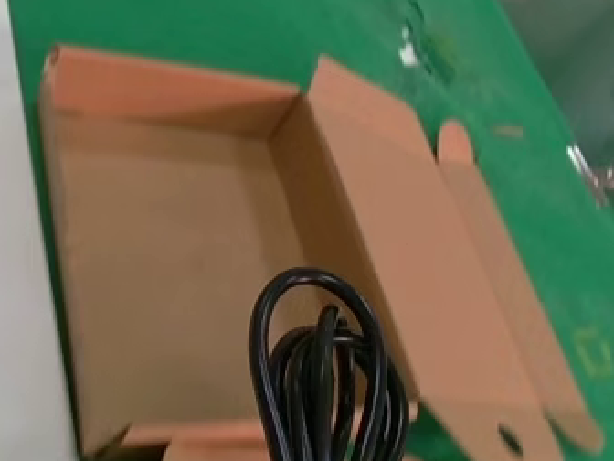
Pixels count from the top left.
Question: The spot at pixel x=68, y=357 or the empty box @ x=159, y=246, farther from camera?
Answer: the empty box @ x=159, y=246

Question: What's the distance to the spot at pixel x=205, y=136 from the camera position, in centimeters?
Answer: 51.6 cm

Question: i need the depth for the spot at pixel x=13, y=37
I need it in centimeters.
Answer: 47.3 cm

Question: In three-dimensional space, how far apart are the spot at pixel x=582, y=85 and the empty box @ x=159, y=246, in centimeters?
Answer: 264.2 cm

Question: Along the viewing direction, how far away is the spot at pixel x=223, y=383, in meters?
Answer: 0.409 m

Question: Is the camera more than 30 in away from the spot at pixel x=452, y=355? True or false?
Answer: false

